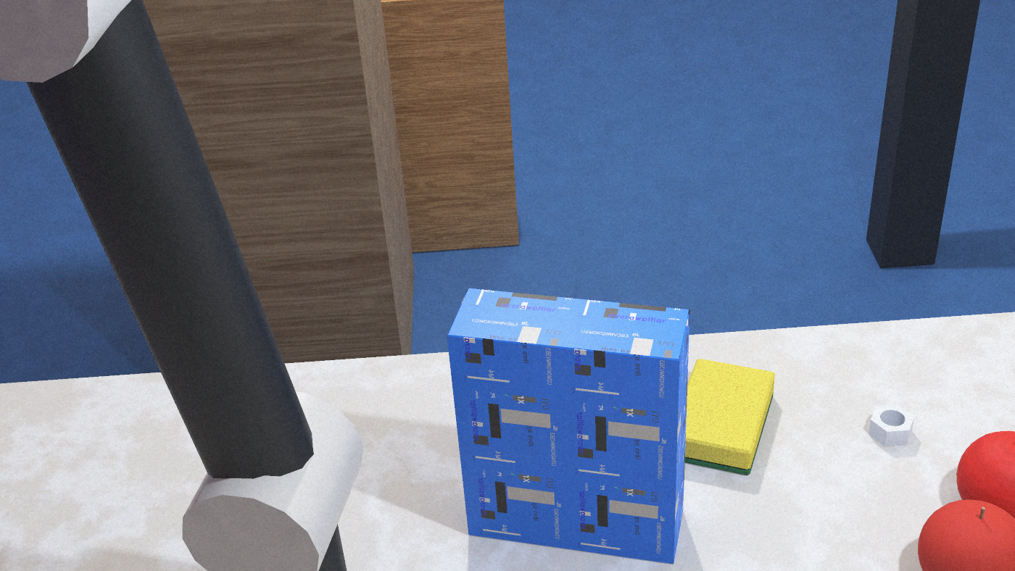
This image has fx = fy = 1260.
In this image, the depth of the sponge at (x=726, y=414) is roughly 42 in.
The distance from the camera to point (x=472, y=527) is 39 in.
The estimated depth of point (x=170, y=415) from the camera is 45 in.
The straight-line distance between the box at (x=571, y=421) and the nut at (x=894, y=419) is 13 in.
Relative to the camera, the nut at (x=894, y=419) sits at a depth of 42 in.
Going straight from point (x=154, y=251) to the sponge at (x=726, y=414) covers 22 in.
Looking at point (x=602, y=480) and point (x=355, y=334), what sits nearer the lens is point (x=602, y=480).
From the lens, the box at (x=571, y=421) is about 36 in away.
